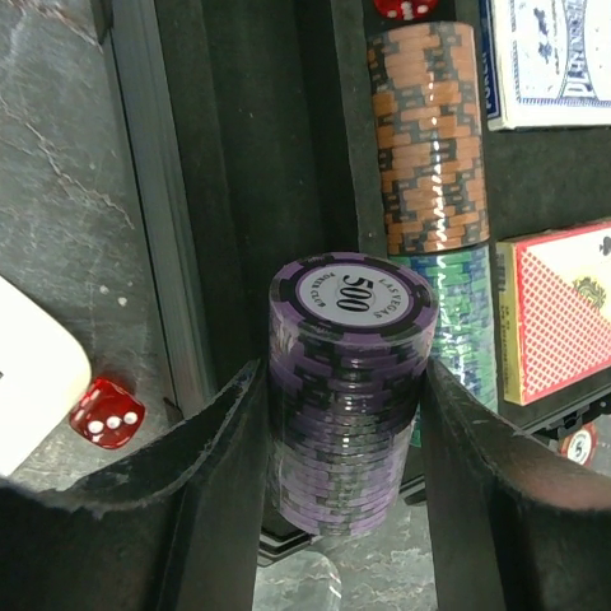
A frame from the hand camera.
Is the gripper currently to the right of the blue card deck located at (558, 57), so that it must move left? No.
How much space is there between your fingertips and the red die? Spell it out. Eighty-three millimetres.
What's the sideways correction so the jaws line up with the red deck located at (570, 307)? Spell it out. Ninety-two millimetres to the right.
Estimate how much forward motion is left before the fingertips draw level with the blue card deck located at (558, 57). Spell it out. One hundred twenty-six millimetres.
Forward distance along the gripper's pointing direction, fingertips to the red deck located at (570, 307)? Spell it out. Sixty-three millimetres.
